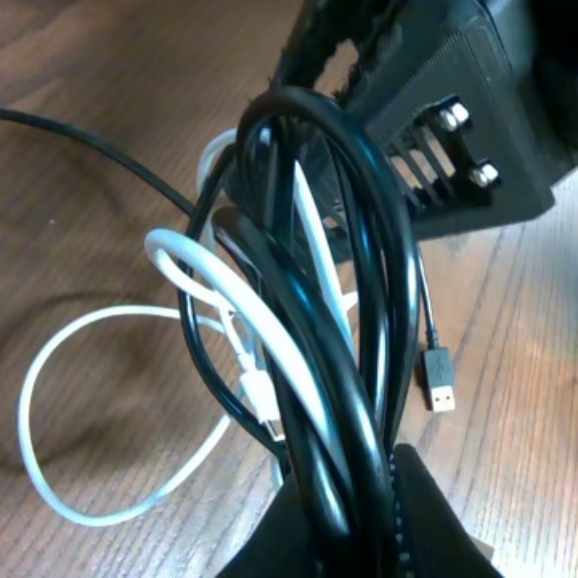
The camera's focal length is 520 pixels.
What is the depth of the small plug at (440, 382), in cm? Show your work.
Actual size ≈ 3.5 cm
Edge pixels: (434, 347), (445, 410)
Size in the image = √((445 − 434)² + (410 − 347)²) = 64 px
Depth = focal length × actual size ÷ size in the image = 520 × 3.5 ÷ 64 = 28.4 cm
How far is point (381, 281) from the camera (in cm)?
8.2
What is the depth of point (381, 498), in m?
0.071
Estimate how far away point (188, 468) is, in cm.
20.5
